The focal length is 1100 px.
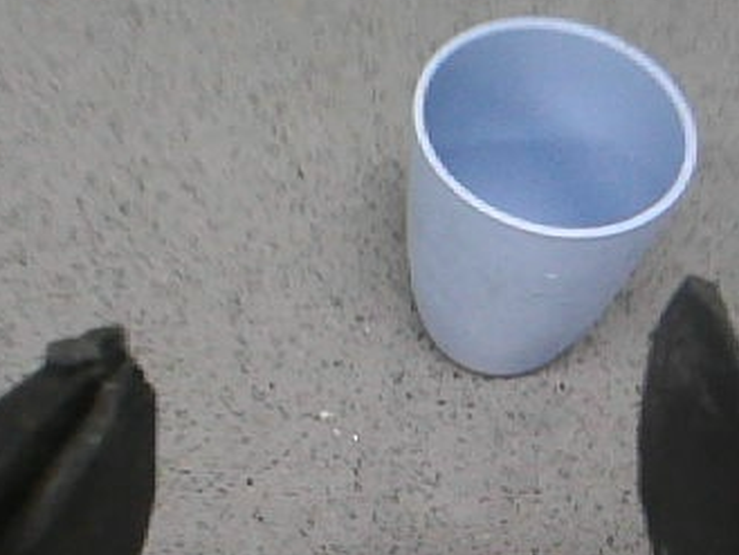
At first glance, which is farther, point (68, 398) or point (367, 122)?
point (367, 122)

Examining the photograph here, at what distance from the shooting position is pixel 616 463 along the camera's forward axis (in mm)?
360

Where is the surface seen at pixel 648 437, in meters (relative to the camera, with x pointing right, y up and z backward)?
(0.029, -0.017, -0.118)

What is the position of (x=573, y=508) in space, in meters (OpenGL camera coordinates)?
(0.064, -0.072, -0.351)

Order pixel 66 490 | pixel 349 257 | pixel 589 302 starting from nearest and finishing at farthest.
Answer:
1. pixel 66 490
2. pixel 589 302
3. pixel 349 257

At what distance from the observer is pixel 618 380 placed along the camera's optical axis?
0.38 meters

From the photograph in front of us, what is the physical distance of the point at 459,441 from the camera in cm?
36.1

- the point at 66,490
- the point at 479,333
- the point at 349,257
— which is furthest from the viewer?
the point at 349,257

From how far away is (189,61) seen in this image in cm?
44.1

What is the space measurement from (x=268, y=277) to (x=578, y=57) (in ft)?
0.44

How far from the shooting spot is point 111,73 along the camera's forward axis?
43.5 cm

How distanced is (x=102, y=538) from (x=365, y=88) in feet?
1.16

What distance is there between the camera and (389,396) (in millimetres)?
368

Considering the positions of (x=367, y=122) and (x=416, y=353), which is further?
(x=367, y=122)

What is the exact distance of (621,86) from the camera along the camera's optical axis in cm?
32.2

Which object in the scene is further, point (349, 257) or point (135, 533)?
point (349, 257)

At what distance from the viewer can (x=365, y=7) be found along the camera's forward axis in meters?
0.47

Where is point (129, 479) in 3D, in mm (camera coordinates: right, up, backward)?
(-22, -18, -105)

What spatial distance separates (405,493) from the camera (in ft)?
1.15

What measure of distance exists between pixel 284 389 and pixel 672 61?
8.75 inches

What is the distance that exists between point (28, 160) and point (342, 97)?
0.12m

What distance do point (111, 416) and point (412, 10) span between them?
1.276ft

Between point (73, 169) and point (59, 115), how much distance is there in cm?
2.7
